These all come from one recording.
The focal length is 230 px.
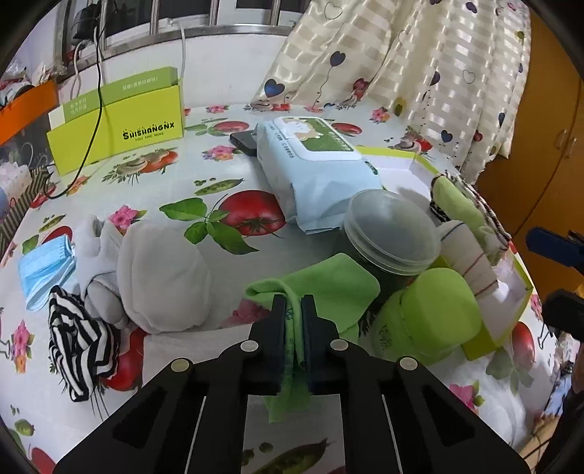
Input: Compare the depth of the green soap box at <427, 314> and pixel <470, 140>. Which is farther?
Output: pixel <470, 140>
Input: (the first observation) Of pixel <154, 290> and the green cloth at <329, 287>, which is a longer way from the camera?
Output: the green cloth at <329, 287>
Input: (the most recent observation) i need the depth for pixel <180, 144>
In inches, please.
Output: 11.9 inches
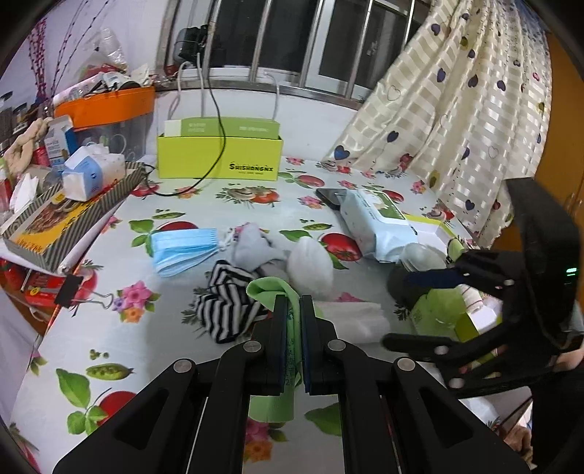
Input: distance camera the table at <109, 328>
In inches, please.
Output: 6.3 inches
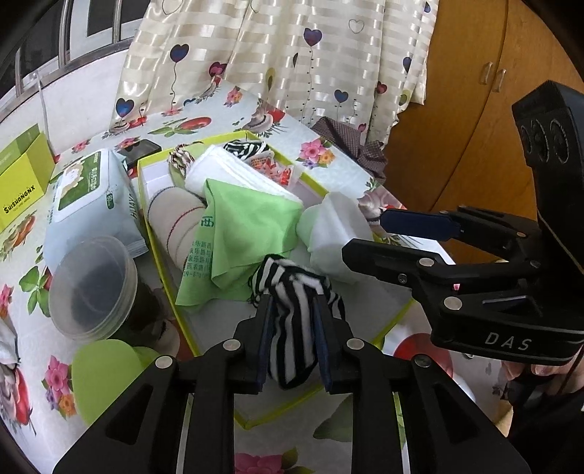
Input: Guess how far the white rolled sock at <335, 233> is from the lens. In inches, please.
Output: 5.4 inches
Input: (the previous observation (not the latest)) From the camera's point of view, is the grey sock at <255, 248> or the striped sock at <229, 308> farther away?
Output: the grey sock
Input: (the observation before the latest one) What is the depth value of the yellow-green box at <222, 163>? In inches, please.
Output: 17.1 inches
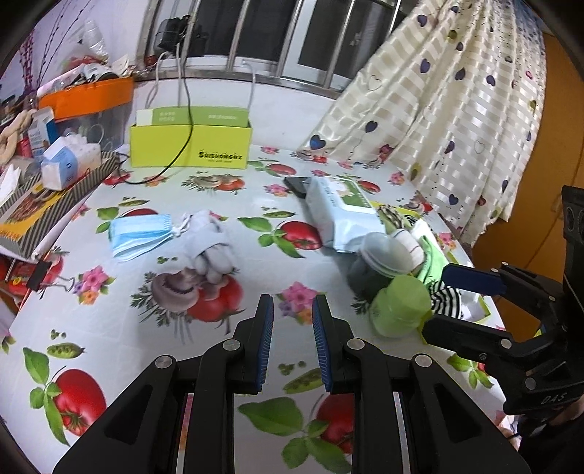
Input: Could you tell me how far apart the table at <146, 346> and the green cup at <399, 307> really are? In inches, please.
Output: 9.3 inches
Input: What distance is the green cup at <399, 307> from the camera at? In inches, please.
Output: 7.5 inches
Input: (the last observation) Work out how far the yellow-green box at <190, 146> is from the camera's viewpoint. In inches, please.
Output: 15.8 inches
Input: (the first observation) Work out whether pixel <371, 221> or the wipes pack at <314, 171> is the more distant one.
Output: the wipes pack at <314, 171>
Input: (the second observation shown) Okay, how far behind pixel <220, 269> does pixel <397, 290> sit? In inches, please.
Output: 2.1 inches
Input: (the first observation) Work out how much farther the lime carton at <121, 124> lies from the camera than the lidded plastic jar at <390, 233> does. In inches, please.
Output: 4.5 inches
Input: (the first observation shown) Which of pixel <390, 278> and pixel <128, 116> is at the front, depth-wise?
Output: pixel <390, 278>
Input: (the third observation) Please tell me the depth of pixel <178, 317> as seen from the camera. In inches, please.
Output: 4.4 inches
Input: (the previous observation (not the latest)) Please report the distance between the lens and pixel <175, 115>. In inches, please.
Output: 15.7 inches
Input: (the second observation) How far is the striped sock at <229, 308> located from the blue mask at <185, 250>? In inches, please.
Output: 3.9 inches
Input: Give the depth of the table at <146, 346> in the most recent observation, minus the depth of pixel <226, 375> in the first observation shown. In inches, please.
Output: 3.7 inches
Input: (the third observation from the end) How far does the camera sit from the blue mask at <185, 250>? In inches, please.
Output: 9.4 inches
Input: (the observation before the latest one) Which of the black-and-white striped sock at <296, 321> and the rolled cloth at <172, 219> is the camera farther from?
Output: the rolled cloth
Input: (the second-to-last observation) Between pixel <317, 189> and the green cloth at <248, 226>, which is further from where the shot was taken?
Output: pixel <317, 189>
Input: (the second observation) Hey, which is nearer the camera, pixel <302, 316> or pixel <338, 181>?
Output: pixel <302, 316>
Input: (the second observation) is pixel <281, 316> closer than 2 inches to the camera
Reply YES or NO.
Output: NO
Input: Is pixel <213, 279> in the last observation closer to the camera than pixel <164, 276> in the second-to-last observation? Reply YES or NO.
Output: NO
